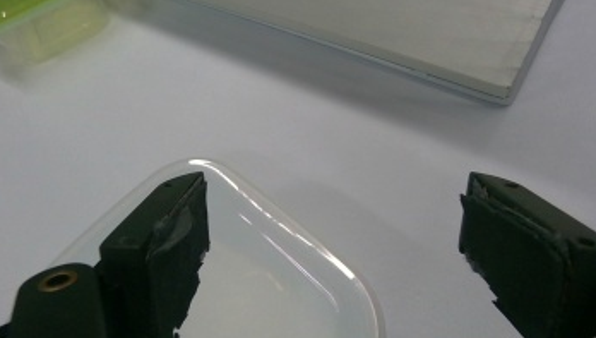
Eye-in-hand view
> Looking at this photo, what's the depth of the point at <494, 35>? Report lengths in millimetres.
Approx. 247 mm.
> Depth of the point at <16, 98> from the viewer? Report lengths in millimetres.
Approx. 321 mm.
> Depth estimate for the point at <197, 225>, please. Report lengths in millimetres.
Approx. 91 mm.
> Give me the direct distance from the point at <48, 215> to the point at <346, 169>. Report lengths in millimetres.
Approx. 203 mm.
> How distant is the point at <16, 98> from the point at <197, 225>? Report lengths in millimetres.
Approx. 325 mm.
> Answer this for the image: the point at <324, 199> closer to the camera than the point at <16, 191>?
Yes.
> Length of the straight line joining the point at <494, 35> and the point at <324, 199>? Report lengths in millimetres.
Approx. 159 mm.
